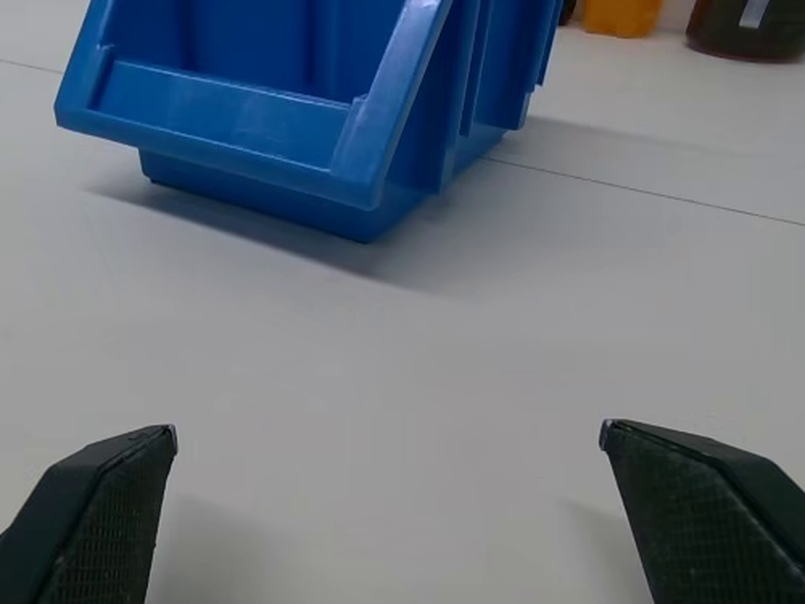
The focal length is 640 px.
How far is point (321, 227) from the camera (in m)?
0.203
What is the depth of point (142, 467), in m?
0.086
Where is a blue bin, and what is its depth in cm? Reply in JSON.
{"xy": [321, 113], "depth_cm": 16.7}
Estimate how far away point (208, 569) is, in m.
0.104
